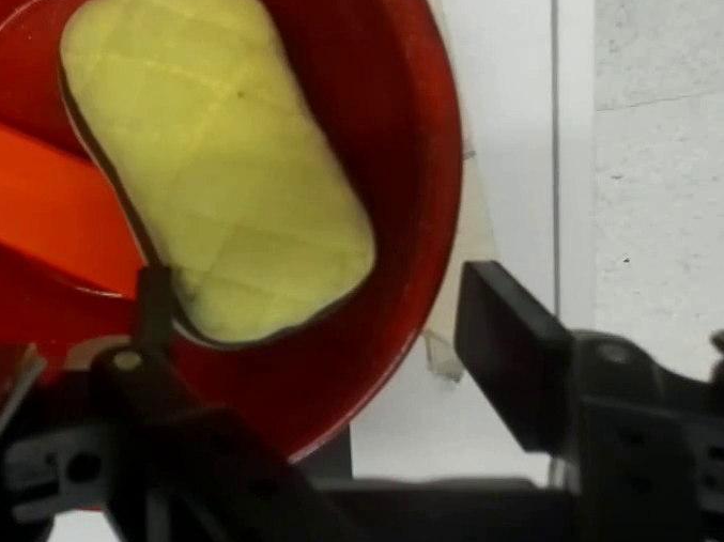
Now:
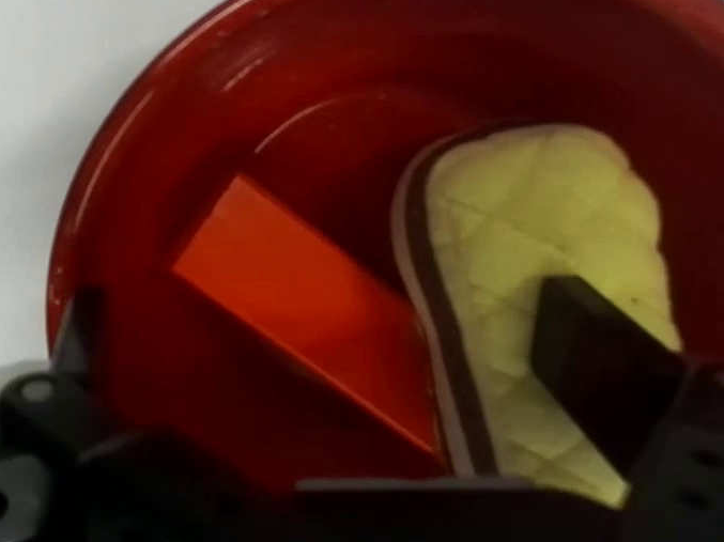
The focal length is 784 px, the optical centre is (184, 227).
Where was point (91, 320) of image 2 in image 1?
on the gripper
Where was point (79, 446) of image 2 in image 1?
on the gripper
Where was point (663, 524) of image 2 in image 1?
on the gripper
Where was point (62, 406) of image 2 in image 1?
on the gripper
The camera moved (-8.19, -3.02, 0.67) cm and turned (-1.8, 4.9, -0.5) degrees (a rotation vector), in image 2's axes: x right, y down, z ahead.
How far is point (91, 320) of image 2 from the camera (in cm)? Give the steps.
Match in image 1: it moves with the camera, so can't triangulate
Depth ≈ 13.9 cm
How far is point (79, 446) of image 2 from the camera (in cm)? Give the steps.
Match in image 1: it moves with the camera, so can't triangulate
Depth ≈ 9.9 cm
